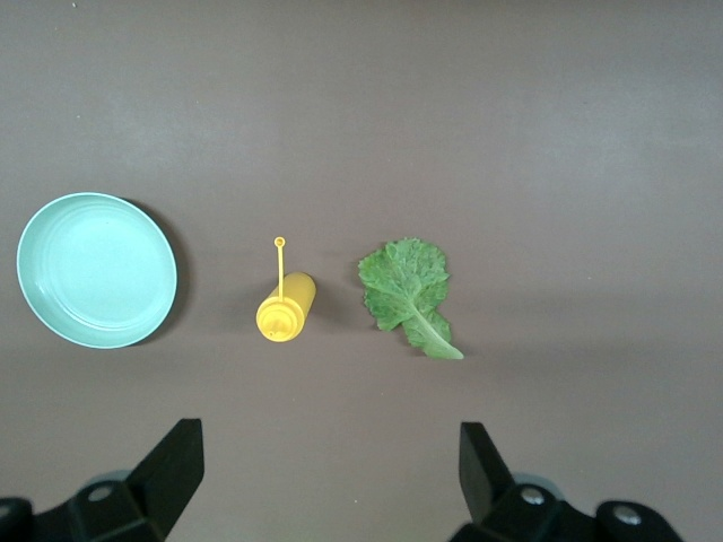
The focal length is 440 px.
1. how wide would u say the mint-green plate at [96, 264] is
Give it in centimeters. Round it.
20
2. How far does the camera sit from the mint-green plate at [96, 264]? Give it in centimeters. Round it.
56
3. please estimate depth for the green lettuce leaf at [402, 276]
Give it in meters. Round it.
0.55
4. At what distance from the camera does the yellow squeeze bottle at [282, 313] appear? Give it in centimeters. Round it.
42
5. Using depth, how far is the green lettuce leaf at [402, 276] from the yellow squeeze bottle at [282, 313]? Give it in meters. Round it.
0.19
